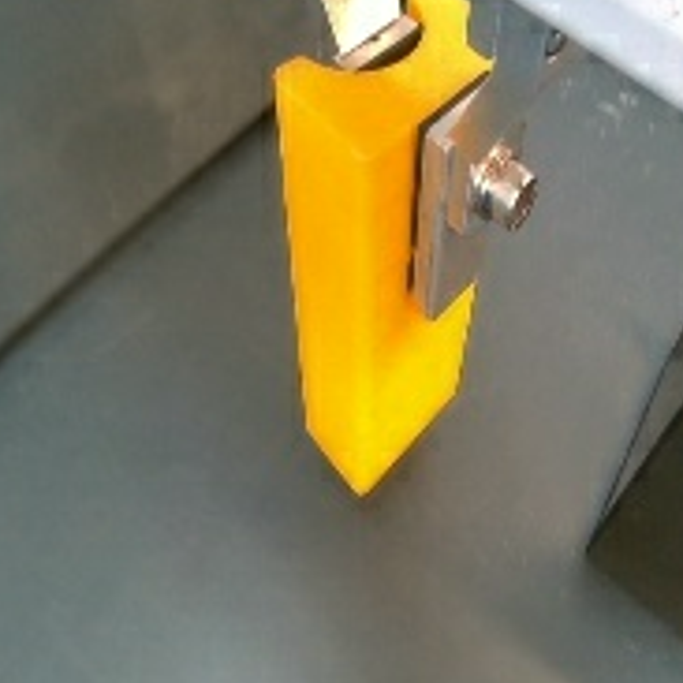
ok so the surface at column 561, row 307 and the surface at column 584, row 35, which one is further away from the camera in this shot
Answer in a sentence. Of the two, the surface at column 561, row 307 and the surface at column 584, row 35, the farther is the surface at column 561, row 307.
Does the camera see the surface at column 669, row 300 from a shorter distance than the surface at column 501, row 20? no
Estimate the camera's range to the surface at column 662, row 225. Answer in a sentence. The camera sees the surface at column 662, row 225 at a depth of 27.3 centimetres.
Looking at this photo, what's the depth of the surface at column 106, row 72? Answer in a sentence. From where the picture was taken, the surface at column 106, row 72 is about 25.5 centimetres away.
How far back from the lens is the surface at column 143, row 296? Answer in a sentence. The surface at column 143, row 296 appears at a camera distance of 25.3 centimetres.
Tell me how far it is between the surface at column 561, row 307 and the surface at column 106, row 72. Answer in a sentence. Taking depth into account, the surface at column 561, row 307 and the surface at column 106, row 72 are 20.9 centimetres apart.
